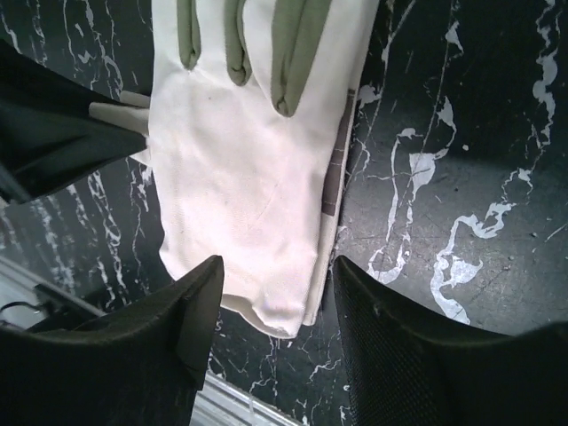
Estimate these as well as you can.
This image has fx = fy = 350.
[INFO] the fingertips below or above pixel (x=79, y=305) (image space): above
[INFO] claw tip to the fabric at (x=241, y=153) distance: 91 mm
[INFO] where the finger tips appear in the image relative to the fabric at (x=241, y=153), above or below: below
